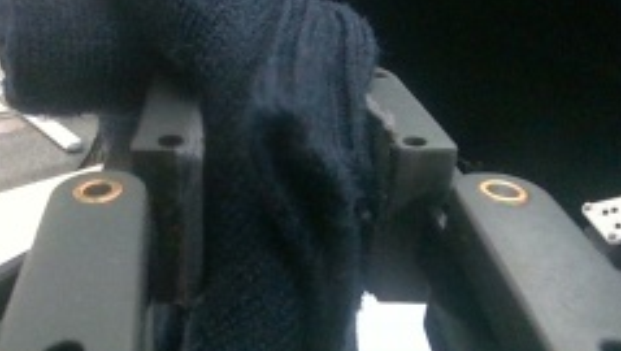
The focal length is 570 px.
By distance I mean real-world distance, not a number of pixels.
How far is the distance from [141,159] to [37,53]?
0.04 m

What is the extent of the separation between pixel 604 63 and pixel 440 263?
1.37 m

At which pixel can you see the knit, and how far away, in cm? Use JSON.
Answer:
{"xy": [266, 191], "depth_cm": 9.0}

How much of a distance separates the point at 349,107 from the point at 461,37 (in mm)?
1410

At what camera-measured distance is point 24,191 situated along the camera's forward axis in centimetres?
58.8

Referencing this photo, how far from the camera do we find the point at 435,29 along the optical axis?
145.2cm

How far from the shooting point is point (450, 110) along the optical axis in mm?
1481

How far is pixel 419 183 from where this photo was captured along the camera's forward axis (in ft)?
0.30

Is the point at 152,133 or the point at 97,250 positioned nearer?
the point at 97,250

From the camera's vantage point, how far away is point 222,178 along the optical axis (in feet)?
0.30

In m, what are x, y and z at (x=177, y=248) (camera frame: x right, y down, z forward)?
(-0.021, 0.011, 0.087)

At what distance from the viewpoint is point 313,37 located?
103mm

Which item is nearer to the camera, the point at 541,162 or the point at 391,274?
the point at 391,274

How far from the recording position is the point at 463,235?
80 mm

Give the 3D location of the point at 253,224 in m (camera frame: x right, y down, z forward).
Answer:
(-0.010, 0.008, 0.092)

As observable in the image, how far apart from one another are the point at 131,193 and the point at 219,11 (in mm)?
38

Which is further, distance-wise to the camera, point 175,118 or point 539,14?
point 539,14

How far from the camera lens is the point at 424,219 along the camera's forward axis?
0.307 feet
